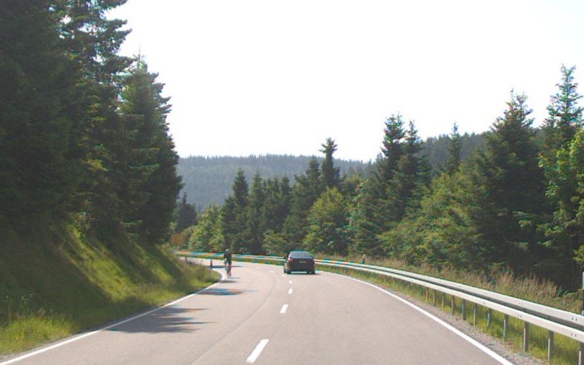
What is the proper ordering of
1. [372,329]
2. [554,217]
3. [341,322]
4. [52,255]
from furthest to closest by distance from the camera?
[554,217]
[52,255]
[341,322]
[372,329]

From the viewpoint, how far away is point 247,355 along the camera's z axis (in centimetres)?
1580

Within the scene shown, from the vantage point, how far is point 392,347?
17.2 metres

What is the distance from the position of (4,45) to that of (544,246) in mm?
28419

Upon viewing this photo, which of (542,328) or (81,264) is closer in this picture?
(542,328)

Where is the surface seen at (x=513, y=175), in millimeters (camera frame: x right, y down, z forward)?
(10531, -349, 50300)

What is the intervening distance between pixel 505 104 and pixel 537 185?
412 centimetres

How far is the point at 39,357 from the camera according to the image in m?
16.8

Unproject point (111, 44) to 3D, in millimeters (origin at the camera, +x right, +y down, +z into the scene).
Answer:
(-8157, -5986, 50143)

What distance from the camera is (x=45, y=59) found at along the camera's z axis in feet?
109

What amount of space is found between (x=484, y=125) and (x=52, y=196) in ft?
87.7

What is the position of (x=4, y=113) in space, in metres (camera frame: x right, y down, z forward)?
(-7.94, -1.79, 30.68)

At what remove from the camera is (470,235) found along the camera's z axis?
50034 mm

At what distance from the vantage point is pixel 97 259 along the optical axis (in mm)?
40045

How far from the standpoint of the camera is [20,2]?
3157cm

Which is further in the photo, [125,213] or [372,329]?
[125,213]

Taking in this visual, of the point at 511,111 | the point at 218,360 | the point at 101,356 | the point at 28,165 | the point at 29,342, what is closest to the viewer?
the point at 218,360

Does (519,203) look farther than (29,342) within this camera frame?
Yes

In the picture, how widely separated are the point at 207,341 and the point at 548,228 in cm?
3109

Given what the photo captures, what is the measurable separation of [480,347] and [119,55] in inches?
1452

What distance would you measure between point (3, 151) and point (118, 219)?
1792cm

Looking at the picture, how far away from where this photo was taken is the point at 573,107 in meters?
52.0

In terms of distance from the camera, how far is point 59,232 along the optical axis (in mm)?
38648
